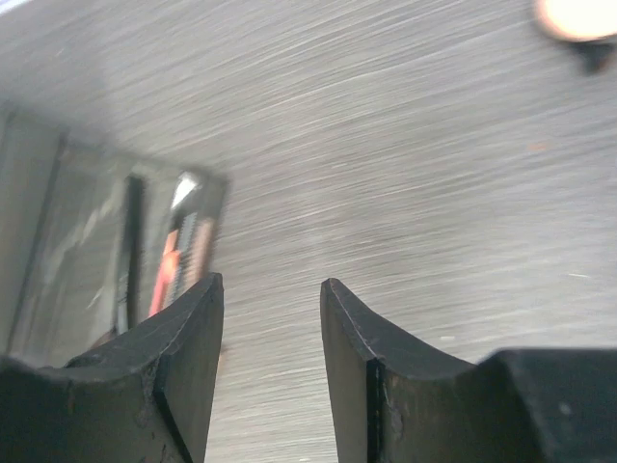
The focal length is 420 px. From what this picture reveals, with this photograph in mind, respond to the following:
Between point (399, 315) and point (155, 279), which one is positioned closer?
point (399, 315)

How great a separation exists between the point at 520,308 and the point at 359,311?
0.234 meters

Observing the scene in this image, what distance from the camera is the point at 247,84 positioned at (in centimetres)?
36.0

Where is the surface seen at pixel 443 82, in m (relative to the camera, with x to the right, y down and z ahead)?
(0.102, -0.113, 0.324)

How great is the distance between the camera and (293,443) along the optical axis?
32.6 centimetres

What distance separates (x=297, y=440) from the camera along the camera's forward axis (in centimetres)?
32.5

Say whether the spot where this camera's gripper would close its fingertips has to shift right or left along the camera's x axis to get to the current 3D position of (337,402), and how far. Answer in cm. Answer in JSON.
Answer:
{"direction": "right", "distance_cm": 2.1}

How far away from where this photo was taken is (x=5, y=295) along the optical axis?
0.310 meters

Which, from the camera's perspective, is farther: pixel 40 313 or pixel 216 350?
pixel 40 313

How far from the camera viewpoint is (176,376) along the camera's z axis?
3.07 inches

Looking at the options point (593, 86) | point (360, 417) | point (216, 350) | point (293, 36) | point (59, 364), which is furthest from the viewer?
point (59, 364)

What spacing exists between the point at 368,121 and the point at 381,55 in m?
0.053

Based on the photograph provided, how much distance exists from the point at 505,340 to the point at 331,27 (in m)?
0.276

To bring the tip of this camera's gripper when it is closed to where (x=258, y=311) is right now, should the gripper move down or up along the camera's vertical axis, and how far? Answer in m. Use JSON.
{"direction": "down", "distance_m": 0.046}

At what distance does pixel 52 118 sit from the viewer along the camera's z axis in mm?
407

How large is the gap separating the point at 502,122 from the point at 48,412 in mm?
334

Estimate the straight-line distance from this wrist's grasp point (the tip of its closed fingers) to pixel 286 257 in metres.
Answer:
0.191

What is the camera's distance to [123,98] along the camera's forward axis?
1.275 feet

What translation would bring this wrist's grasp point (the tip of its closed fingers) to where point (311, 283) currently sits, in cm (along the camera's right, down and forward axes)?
(1.6, 2.1, 18.5)

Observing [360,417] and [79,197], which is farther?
[79,197]

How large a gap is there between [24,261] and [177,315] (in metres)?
0.295

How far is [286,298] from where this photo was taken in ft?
1.105

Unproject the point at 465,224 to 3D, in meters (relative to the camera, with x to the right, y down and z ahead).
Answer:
(0.113, -0.005, 0.312)

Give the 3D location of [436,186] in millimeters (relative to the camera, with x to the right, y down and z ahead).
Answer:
(95, -33, 318)

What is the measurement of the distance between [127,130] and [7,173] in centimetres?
12.2

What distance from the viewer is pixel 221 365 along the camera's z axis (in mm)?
345

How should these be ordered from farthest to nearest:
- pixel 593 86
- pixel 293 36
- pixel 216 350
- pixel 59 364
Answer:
pixel 59 364
pixel 293 36
pixel 593 86
pixel 216 350
